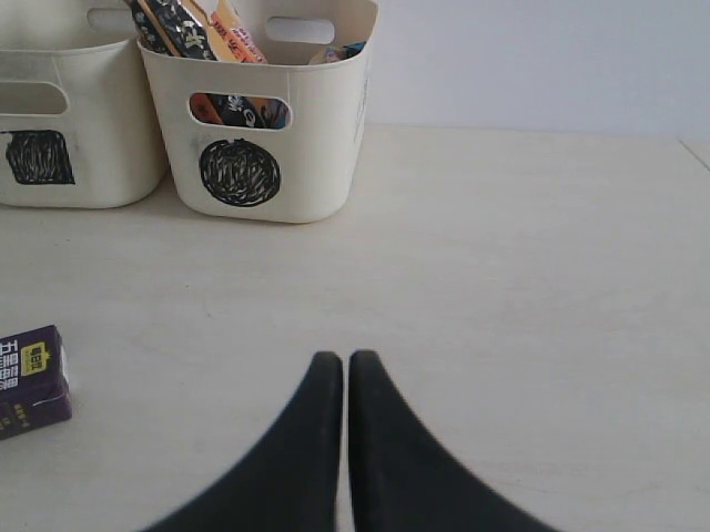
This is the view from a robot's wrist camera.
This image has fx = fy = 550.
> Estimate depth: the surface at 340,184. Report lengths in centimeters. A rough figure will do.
48
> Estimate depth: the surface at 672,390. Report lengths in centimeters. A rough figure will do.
35
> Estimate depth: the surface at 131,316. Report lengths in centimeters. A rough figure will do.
38
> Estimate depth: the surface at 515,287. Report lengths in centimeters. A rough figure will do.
42
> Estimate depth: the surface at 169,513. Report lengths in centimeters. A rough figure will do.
27
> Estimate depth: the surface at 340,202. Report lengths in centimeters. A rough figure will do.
50
